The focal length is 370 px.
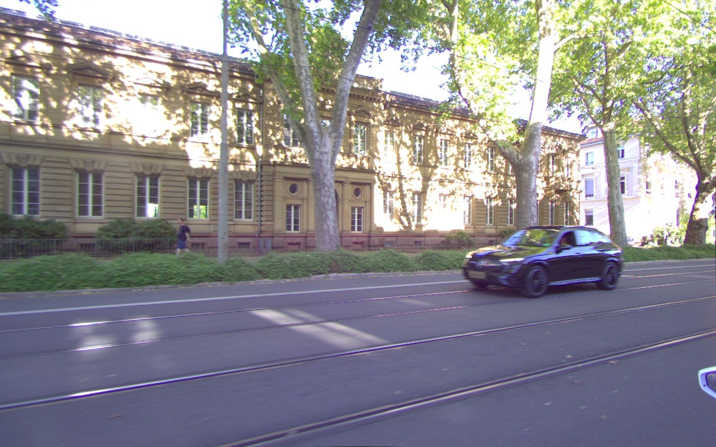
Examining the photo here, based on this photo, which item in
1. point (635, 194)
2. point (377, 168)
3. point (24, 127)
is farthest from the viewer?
point (635, 194)

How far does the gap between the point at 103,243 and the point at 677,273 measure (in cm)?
2311

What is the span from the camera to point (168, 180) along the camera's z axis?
19.9m

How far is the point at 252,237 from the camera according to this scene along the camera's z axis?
71.9ft

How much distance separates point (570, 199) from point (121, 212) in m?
36.4

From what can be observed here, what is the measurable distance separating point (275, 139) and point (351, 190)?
19.0 feet

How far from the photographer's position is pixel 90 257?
9.51m

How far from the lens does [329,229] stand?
1251 centimetres

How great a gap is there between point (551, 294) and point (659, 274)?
22.8 ft

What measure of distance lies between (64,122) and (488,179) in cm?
2825

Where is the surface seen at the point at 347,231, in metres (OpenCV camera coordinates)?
(-0.86, 0.32, 23.79)

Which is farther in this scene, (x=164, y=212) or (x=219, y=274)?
(x=164, y=212)

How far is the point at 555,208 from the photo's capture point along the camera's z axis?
3437 centimetres

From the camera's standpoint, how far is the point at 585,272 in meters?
9.45

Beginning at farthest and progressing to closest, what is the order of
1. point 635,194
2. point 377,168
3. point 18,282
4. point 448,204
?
point 635,194
point 448,204
point 377,168
point 18,282

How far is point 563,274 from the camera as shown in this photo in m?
8.95

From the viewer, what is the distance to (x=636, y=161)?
138 feet

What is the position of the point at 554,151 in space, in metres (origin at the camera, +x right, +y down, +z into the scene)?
(18.14, -6.69, 34.36)

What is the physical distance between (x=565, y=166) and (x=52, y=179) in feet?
129

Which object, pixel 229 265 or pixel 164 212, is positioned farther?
pixel 164 212

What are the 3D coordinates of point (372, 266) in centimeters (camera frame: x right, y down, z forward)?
(40, 132, 1235)

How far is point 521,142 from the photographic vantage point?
1690 centimetres
